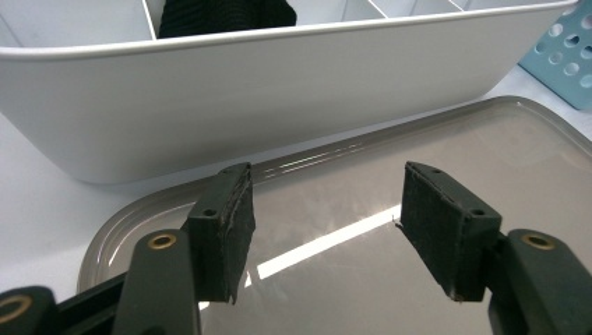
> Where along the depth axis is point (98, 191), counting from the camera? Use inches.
5.6 in.
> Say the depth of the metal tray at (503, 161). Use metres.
0.194 m.
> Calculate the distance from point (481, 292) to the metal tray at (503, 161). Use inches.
6.1 in.
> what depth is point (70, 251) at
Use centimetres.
12.4 cm.
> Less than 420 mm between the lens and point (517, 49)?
Yes.
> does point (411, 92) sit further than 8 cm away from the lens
Yes.
